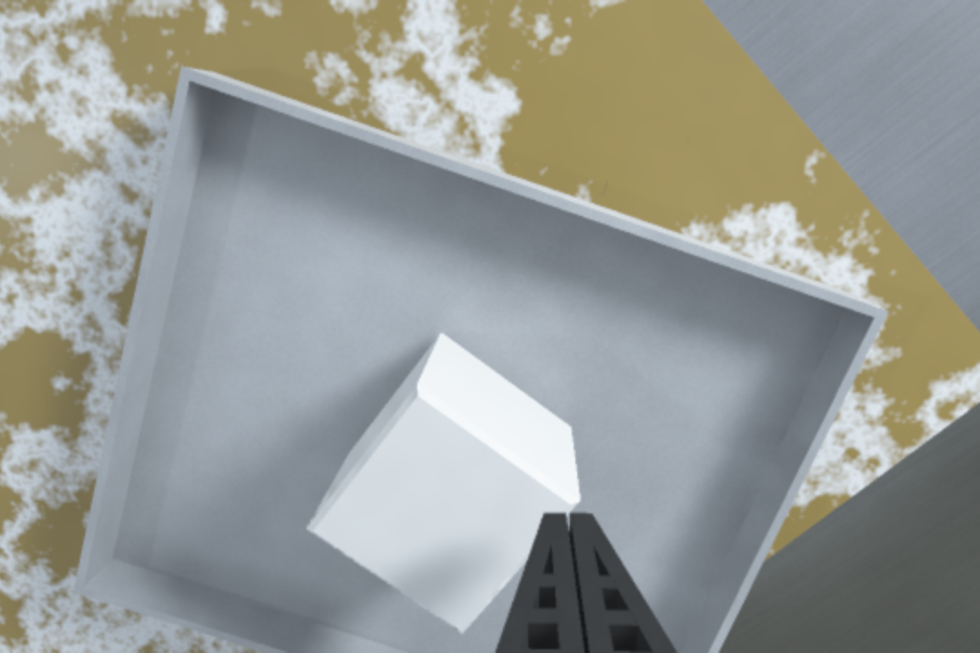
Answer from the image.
how far r the fingers from the tray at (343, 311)
Reply in plain English. approx 0.084 m
The block sideways from the fingers: how far? Reply in plain English. Probably 0.024 m left.
gripper pushed 0.023 m where it points... still short of the block? No.
Need to align with pixel (541, 8): what's my horizontal and vertical correction? Reply in plain English. Translate 0.005 m left and 0.103 m up.
Say the move that gets the fingers lined up with pixel (213, 120). Reply in plain English. Roughly 0.086 m left and 0.078 m up.
How far must the end effector move forward until its tips are level with pixel (224, 526)? Reply in plain English. Around 0.056 m forward.
how far ahead of the gripper tips is pixel (541, 8) along its axis
Reply in plain English. 0.059 m in the pointing direction.
How far is it, along the gripper's heading, from the fingertips to pixel (213, 120)? Reply in plain English. Something like 0.057 m.
